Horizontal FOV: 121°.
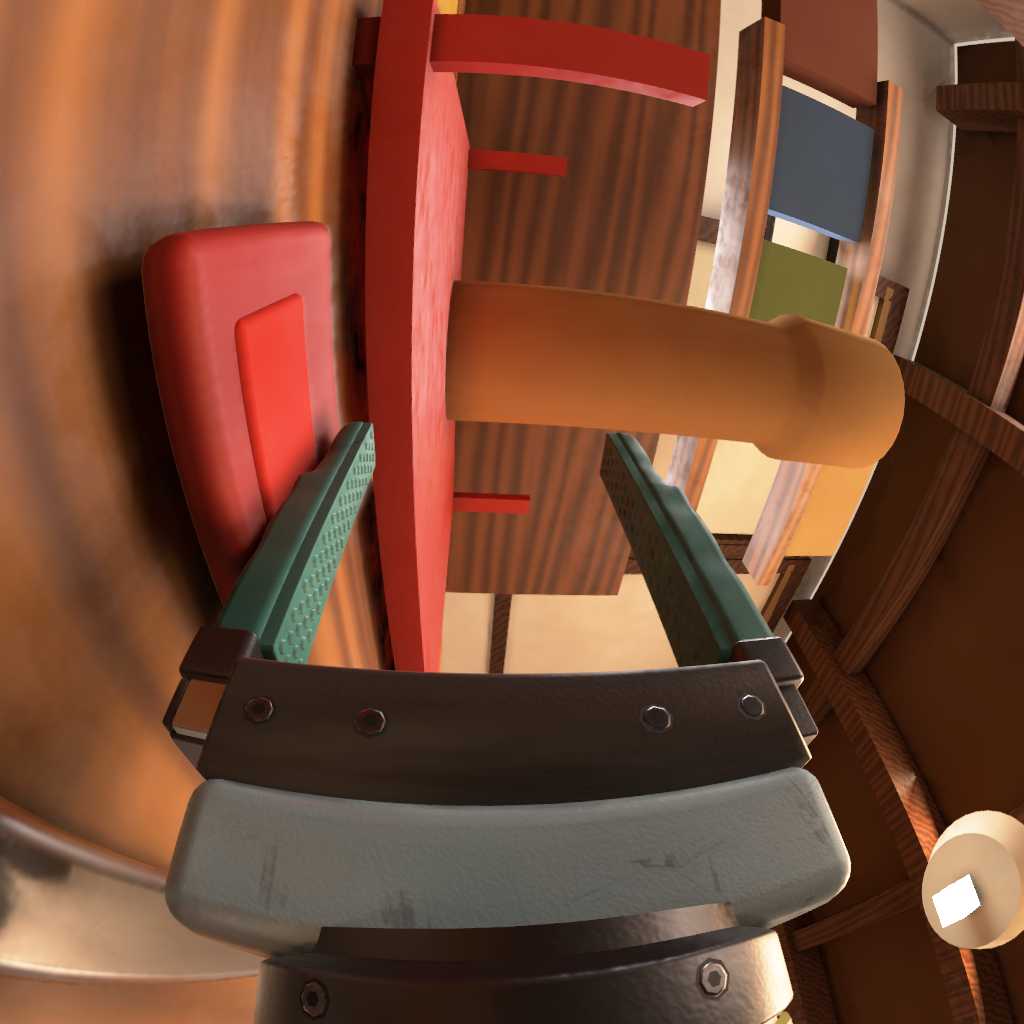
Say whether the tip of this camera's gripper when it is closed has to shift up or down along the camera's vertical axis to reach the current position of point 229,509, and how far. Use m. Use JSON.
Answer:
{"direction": "down", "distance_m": 0.022}

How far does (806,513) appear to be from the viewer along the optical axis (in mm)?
1209

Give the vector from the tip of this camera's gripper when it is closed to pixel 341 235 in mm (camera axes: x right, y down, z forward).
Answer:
(-81, -121, 45)

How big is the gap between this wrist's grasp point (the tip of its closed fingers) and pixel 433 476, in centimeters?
27.4

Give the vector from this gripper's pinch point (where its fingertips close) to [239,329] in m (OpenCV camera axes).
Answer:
(-0.048, -0.015, -0.083)

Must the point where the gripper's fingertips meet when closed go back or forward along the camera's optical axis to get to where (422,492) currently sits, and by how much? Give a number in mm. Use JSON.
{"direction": "forward", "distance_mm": 176}

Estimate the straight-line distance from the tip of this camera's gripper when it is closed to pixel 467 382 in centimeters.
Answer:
37.5

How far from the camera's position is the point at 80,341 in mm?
60

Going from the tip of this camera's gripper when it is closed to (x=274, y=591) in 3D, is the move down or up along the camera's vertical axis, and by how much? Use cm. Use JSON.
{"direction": "down", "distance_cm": 3.8}

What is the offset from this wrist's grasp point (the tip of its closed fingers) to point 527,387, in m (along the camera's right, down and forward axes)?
(0.025, -0.116, 0.360)

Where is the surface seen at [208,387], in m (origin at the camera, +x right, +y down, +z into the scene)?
(-0.058, -0.024, 0.077)

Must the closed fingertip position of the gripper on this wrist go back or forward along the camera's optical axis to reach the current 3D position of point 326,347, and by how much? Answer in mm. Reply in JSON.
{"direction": "back", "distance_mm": 21}

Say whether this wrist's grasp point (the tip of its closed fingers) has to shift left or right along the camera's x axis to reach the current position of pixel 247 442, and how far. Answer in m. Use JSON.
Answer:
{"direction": "left", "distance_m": 0.051}

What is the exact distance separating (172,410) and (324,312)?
0.255 feet

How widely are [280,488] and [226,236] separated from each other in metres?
0.06

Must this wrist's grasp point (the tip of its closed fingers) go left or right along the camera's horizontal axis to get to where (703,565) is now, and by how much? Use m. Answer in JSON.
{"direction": "right", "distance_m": 0.051}

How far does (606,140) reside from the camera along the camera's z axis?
2.265ft

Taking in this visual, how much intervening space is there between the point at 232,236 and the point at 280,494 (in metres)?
0.06

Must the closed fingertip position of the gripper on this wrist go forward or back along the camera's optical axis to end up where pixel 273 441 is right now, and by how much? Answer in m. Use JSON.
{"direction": "back", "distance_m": 0.060}

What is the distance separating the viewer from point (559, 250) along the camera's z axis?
0.81m
